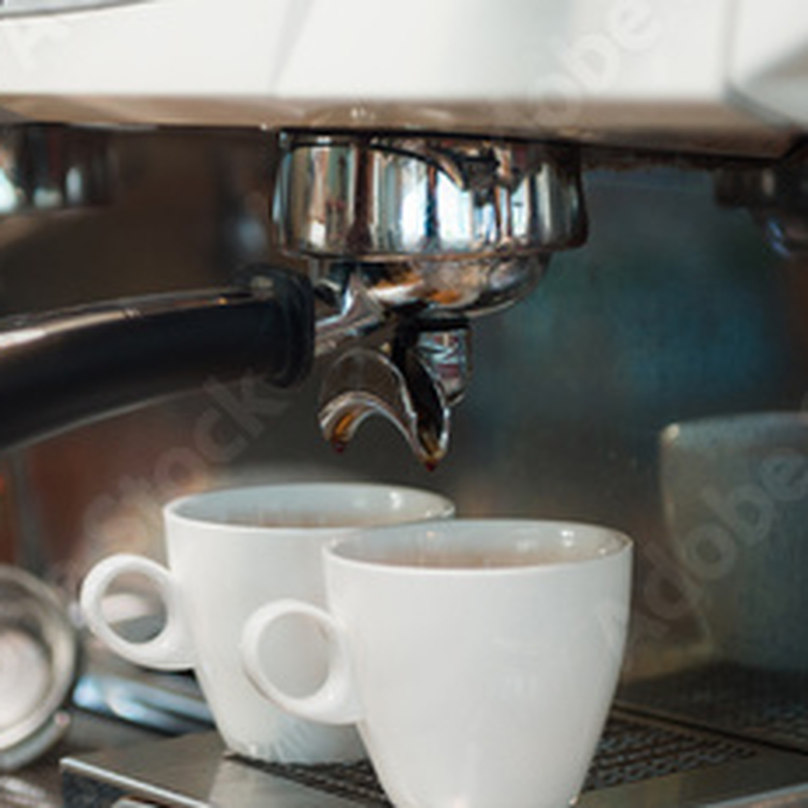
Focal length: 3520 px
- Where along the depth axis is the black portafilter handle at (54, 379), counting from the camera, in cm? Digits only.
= 79.2
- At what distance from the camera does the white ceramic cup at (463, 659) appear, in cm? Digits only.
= 78.2
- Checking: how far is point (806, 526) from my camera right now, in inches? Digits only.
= 35.1
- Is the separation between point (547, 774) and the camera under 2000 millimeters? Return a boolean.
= true
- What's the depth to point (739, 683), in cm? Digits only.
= 91.3
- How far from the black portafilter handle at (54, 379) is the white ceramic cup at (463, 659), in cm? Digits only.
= 11.1
